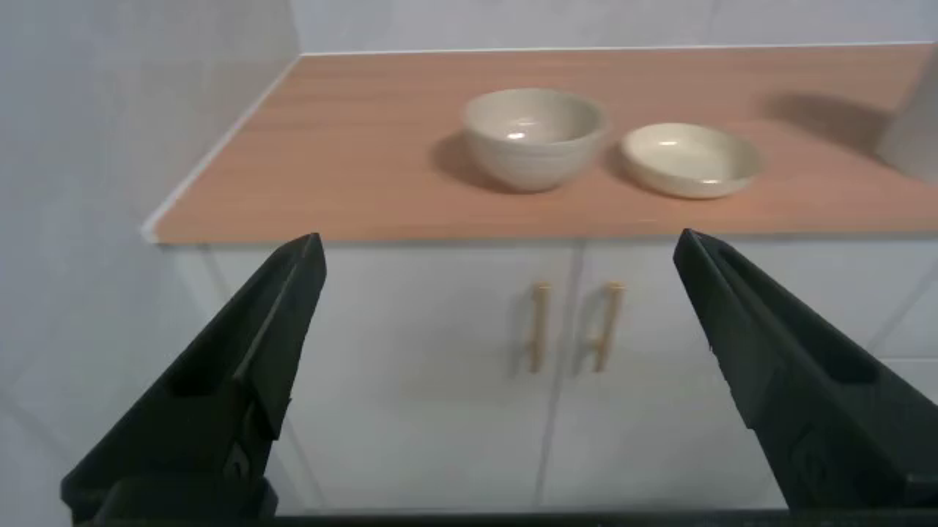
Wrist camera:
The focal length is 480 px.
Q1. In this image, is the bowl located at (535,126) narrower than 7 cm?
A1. no

